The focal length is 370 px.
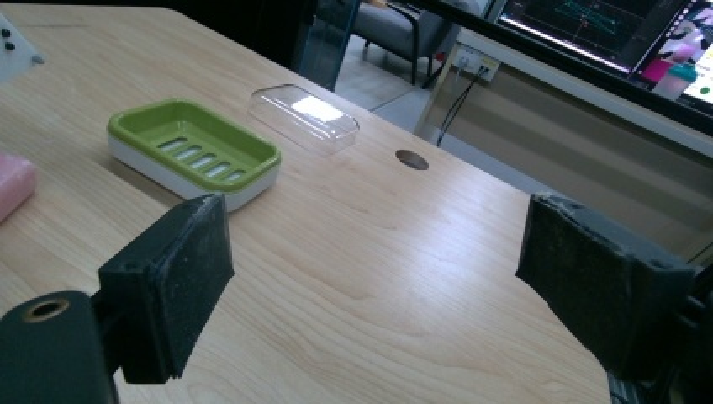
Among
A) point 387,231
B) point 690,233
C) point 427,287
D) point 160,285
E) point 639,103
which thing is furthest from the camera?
point 690,233

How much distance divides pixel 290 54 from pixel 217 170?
4.392 feet

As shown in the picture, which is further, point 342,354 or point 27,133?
point 27,133

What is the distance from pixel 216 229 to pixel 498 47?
140.7 centimetres

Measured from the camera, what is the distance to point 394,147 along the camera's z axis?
0.509 metres

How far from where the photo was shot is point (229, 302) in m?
0.240

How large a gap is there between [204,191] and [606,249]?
0.883 ft

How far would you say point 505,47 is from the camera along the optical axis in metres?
1.268

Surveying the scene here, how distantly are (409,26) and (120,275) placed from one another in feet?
8.940

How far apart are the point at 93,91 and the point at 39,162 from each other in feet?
0.462

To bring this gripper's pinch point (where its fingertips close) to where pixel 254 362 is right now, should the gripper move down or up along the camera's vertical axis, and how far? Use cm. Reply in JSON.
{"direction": "down", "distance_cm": 8.8}

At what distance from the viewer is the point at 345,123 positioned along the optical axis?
45.8 cm

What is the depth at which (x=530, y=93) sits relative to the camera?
1317mm

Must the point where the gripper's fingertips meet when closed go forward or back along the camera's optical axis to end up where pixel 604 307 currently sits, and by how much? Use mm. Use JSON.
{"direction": "back", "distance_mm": 40}

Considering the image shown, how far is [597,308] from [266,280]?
22.3 centimetres

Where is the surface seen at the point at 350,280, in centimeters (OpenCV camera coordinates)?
(-0.4, 6.2, 28.7)

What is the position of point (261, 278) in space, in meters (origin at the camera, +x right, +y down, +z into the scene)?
(-0.068, 0.055, 0.262)

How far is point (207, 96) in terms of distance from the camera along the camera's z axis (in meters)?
0.461

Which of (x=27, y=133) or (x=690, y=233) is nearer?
(x=27, y=133)

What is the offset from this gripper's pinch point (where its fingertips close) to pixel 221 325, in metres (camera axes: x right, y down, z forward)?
(-0.092, 0.070, 0.112)

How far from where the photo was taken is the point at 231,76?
0.531 metres

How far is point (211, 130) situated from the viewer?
0.356m

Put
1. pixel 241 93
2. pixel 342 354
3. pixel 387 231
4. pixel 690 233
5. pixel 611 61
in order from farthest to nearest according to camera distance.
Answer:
1. pixel 611 61
2. pixel 690 233
3. pixel 241 93
4. pixel 387 231
5. pixel 342 354

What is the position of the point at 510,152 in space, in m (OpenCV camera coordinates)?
(0.609, -0.194, 1.437)

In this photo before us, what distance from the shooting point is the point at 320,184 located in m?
0.382

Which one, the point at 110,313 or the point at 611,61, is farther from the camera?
the point at 611,61

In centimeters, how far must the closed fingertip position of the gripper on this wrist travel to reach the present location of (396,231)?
24.5
